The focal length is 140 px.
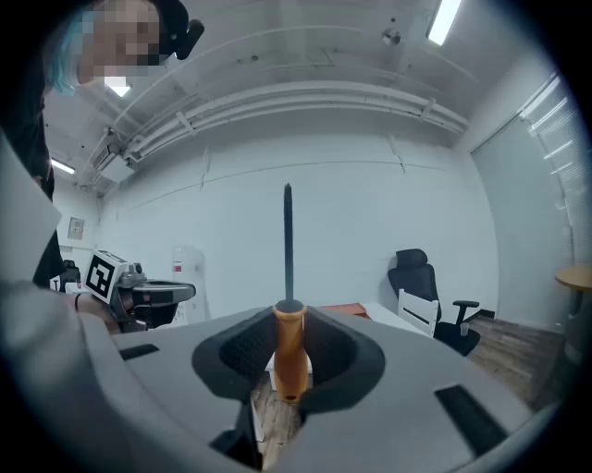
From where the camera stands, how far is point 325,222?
1316 mm

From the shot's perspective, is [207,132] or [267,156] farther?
[207,132]

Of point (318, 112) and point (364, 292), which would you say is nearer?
point (364, 292)

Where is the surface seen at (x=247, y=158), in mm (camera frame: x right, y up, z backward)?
(-557, 948, -1486)

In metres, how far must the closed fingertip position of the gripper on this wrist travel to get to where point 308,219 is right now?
1.25

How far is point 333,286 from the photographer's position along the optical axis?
1222 millimetres

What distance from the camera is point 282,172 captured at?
55.91 inches

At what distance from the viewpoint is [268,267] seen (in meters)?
1.29

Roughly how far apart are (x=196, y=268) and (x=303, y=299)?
113.7cm

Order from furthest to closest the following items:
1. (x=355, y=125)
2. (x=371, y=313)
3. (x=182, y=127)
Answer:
(x=355, y=125) → (x=182, y=127) → (x=371, y=313)

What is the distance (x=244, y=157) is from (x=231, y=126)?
745 mm

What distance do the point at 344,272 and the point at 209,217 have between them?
1519mm

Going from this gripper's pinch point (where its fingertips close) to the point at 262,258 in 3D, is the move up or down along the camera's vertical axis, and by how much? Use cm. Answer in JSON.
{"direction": "down", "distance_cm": 14.2}

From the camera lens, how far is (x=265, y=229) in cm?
134.0

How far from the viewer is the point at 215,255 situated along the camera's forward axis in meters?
1.34

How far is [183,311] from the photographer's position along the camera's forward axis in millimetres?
983

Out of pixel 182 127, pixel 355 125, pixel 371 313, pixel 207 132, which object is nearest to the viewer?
pixel 371 313

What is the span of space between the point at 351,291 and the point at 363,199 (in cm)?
92.6

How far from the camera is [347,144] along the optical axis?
1.44 meters

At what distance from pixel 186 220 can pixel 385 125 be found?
295.9 centimetres

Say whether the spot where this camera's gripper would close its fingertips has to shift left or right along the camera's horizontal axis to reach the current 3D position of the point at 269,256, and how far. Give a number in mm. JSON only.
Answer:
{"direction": "left", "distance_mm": 226}

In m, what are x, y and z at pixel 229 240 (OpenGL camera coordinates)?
(-0.656, -0.030, -1.349)

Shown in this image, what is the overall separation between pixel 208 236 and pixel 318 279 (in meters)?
1.22

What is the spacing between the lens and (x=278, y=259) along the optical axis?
1291 millimetres

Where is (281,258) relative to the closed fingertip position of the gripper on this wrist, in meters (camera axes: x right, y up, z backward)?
(-0.111, -0.139, -1.184)

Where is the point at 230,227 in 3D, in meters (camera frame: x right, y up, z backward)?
(-0.655, 0.104, -1.367)

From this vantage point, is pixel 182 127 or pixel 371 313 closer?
pixel 371 313
